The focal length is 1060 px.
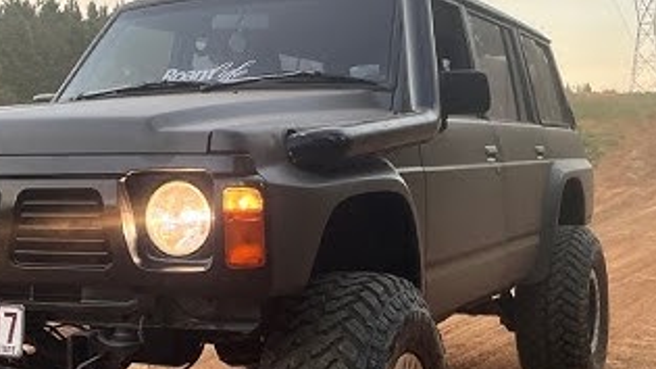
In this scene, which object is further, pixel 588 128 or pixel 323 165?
pixel 588 128

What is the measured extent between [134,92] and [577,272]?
2865 mm

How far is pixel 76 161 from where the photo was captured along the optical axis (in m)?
2.93

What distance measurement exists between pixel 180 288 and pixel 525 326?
350cm

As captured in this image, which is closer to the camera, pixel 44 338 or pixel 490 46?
pixel 44 338

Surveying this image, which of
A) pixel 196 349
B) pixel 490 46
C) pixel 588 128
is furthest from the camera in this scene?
pixel 588 128

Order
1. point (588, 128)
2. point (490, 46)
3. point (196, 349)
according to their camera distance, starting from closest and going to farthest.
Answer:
point (196, 349) < point (490, 46) < point (588, 128)

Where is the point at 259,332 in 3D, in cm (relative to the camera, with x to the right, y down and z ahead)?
(-21, 45, 324)

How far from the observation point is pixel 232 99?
3.56 metres

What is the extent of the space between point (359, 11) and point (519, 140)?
140 cm

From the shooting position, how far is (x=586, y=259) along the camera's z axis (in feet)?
19.8

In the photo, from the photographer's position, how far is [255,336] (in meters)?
3.31

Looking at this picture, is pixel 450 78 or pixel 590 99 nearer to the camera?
pixel 450 78

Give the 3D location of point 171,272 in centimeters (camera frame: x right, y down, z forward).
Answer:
(-41, 23, 280)

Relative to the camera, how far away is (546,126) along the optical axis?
6136mm

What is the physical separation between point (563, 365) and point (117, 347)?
135 inches

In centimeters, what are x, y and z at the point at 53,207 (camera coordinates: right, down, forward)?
(-77, 6, 294)

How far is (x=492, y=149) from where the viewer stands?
192 inches

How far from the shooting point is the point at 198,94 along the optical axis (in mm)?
3845

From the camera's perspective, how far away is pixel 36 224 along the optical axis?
2.95 meters

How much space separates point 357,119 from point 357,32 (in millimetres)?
860

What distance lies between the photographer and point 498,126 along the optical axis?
5079mm

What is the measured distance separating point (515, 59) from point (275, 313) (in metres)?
3.08
